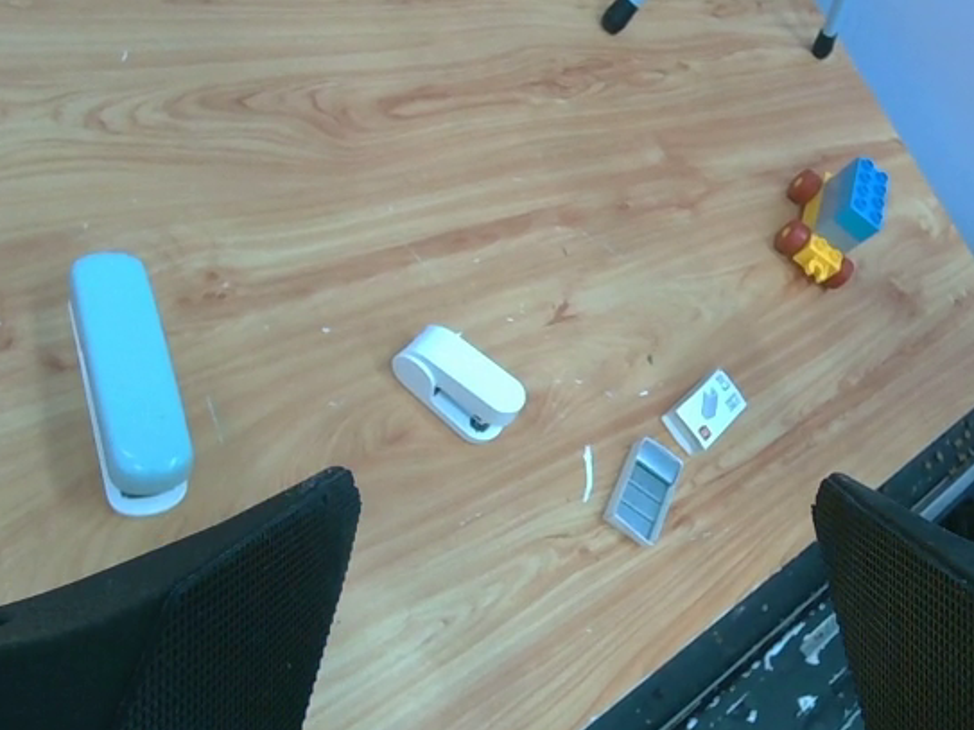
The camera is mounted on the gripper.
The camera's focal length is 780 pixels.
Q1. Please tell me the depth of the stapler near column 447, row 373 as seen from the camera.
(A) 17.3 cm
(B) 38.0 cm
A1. (B) 38.0 cm

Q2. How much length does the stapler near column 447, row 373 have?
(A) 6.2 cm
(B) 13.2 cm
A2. (A) 6.2 cm

